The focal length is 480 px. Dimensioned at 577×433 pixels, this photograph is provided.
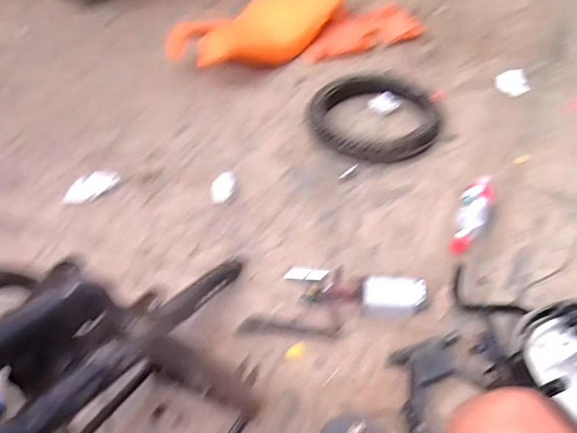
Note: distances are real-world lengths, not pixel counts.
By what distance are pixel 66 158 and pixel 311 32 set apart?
0.825 metres

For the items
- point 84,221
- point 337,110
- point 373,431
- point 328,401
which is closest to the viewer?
point 373,431

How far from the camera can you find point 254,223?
3.669ft

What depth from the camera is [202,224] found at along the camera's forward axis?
3.742ft

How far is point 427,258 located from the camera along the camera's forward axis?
1.026 m

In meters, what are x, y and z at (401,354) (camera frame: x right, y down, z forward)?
(0.206, 0.250, 0.838)

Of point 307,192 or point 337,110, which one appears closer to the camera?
point 307,192

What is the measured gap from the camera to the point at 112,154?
52.66 inches

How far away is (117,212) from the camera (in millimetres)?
1194

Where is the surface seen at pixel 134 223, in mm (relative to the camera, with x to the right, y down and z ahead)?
(-355, 22, 1164)

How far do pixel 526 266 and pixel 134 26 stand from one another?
1.689 m

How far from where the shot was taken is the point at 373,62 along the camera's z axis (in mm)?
1563

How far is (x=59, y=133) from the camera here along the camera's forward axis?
56.92 inches

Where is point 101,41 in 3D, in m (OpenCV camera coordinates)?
(-0.683, -0.638, 1.914)

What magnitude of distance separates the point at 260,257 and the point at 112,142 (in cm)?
59.6

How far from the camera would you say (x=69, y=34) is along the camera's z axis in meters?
1.924

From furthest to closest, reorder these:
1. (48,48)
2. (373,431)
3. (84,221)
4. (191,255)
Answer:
(48,48)
(84,221)
(191,255)
(373,431)

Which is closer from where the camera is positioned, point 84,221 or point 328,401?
point 328,401

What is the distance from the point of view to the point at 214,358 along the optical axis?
33.26 inches

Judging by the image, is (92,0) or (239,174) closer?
(239,174)

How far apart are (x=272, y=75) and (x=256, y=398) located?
106.4cm

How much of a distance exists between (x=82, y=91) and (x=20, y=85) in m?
0.245

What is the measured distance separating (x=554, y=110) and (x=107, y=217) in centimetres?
123.3
